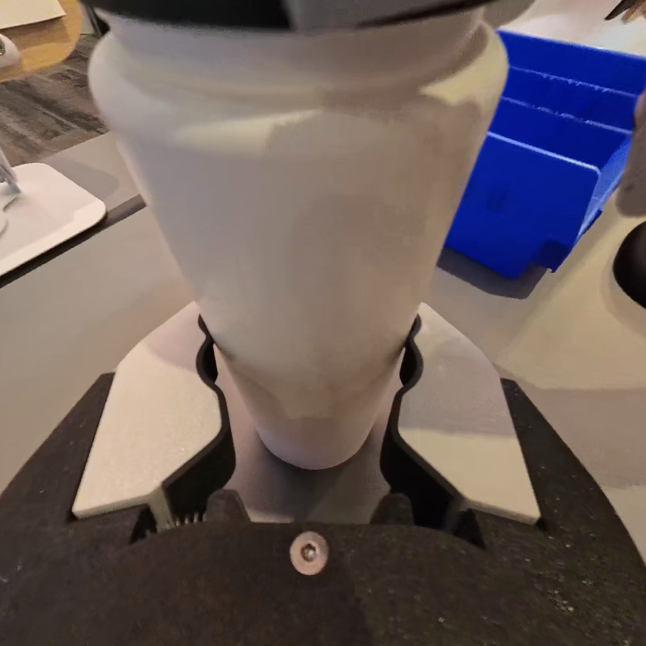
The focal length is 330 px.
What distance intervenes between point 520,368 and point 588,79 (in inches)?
11.49

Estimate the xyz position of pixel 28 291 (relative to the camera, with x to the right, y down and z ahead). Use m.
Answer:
(-0.240, -0.026, 0.261)

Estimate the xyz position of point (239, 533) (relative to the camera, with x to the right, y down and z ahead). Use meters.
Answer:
(-0.013, 0.033, 0.051)

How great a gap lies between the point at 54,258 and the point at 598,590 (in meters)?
0.377

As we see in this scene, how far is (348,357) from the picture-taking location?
0.283ft

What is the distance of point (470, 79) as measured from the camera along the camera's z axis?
1.90 inches

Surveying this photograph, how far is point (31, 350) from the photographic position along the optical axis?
22.8 centimetres

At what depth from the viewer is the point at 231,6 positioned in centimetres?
3.4

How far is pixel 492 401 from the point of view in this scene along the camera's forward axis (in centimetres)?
8.3

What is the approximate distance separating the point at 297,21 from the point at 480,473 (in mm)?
78

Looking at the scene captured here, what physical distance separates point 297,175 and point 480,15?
0.115 ft

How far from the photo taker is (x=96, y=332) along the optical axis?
0.238 m

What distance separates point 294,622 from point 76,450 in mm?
54

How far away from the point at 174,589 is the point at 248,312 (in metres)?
0.048

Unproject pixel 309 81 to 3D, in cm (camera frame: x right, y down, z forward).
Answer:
(-0.2, -3.0, 4.1)

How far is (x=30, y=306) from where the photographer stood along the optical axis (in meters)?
0.251

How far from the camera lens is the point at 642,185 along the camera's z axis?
0.204 ft

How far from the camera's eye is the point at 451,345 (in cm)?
10.2
